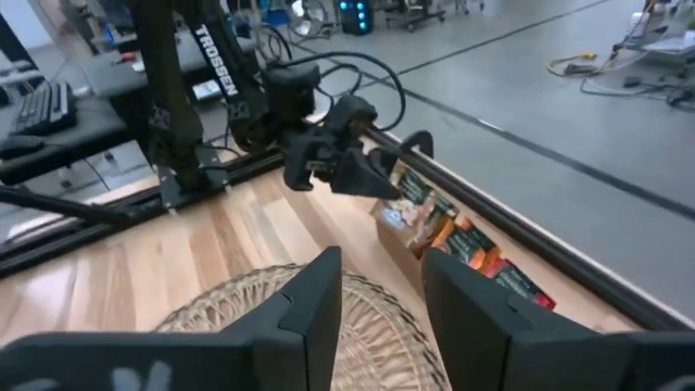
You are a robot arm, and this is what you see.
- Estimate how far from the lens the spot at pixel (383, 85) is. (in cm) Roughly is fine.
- It's about 320 centimetres away.
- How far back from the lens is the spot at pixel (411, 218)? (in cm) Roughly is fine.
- 46 centimetres.
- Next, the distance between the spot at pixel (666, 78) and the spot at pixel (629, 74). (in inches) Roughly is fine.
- roughly 9 inches
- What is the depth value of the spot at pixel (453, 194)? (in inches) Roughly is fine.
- Approximately 23 inches.
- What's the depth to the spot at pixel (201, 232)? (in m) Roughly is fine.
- About 0.59 metres from the camera.
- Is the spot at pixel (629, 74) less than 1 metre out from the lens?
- nope
